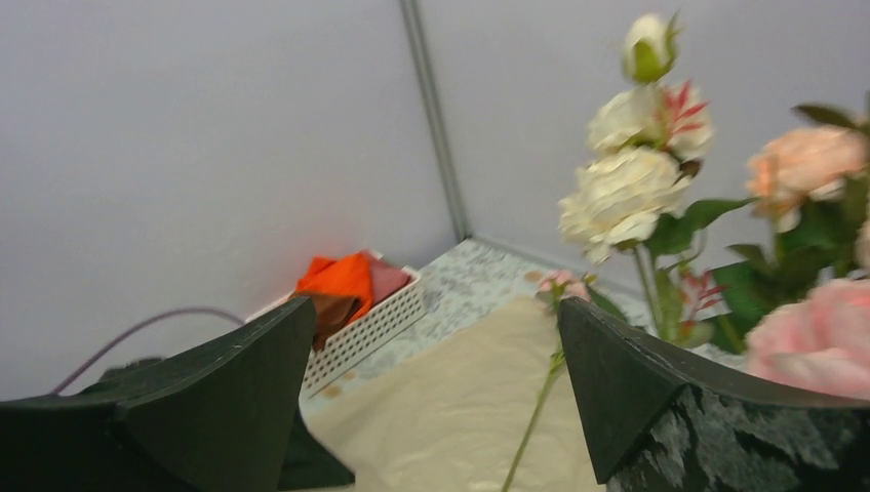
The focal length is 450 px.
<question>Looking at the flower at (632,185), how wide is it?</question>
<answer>7.2 centimeters</answer>
